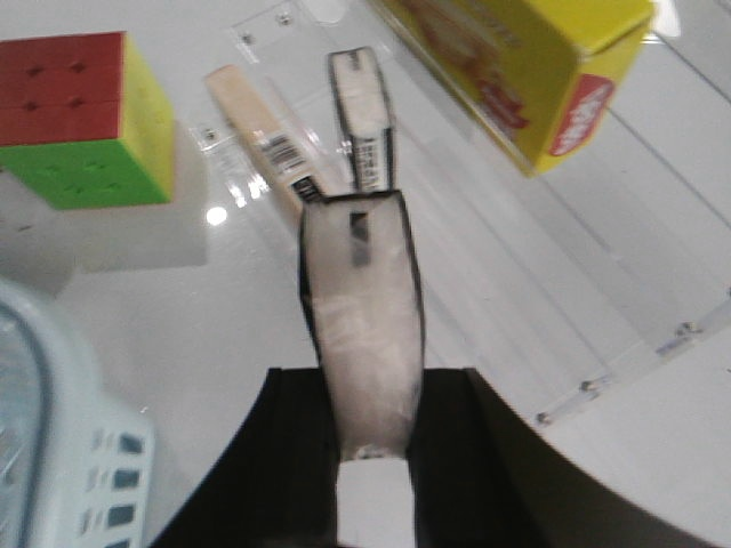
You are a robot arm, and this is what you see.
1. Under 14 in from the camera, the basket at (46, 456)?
yep
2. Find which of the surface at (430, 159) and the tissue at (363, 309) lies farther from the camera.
the surface at (430, 159)
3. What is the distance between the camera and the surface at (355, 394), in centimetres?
9.8 cm
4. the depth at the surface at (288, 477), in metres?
0.082 m
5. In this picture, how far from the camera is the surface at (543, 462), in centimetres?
8.4 cm
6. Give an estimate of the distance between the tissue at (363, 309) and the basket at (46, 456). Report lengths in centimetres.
15.9 cm
